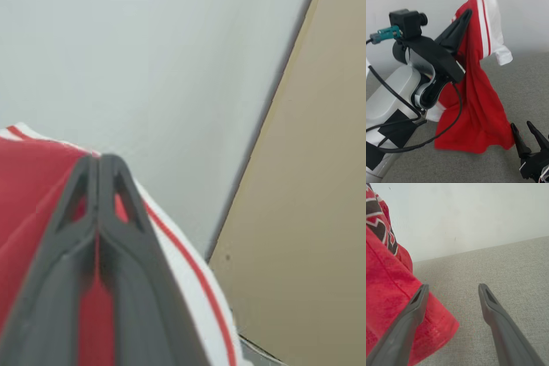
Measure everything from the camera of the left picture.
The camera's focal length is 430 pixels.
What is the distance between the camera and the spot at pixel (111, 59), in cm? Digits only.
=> 60.8
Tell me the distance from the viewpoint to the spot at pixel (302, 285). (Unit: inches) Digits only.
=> 41.5
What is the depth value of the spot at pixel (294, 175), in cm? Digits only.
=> 102.4
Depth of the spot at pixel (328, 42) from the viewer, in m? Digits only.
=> 0.958
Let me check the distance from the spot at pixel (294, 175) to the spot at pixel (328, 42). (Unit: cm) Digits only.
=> 29.7
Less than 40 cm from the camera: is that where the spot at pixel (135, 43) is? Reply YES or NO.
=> NO
